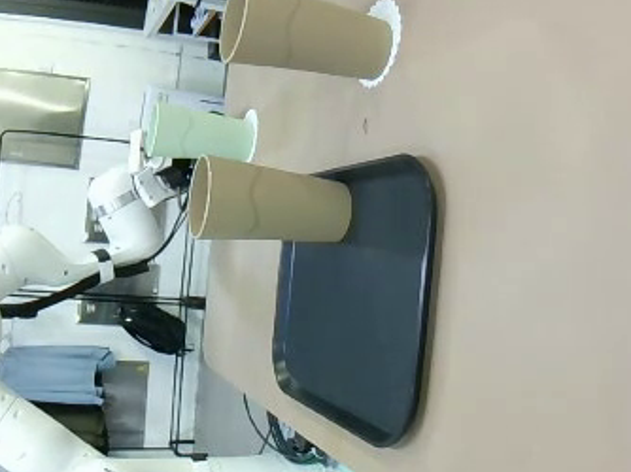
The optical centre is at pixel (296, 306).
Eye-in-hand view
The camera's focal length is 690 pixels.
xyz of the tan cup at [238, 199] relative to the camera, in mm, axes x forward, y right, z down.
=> (649, -57, -111)
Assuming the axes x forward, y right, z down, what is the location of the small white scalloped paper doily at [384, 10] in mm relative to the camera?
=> (663, 89, -318)
